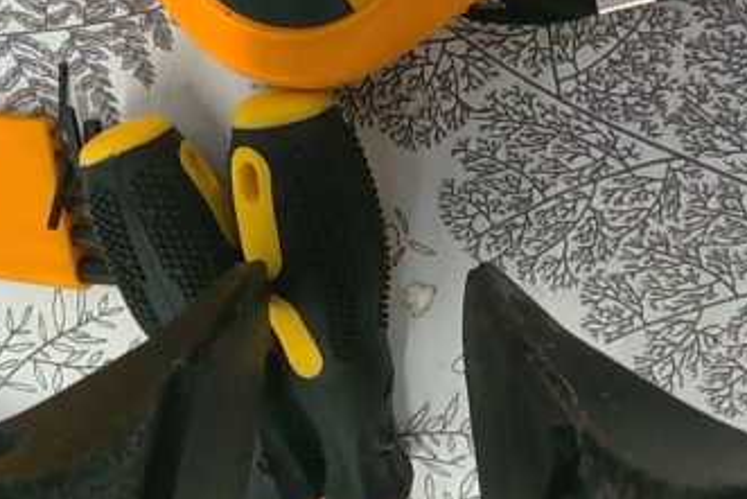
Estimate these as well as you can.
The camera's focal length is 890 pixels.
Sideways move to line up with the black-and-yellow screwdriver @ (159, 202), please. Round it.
left: 0.04 meters
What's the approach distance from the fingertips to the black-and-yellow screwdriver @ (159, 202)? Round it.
0.01 meters
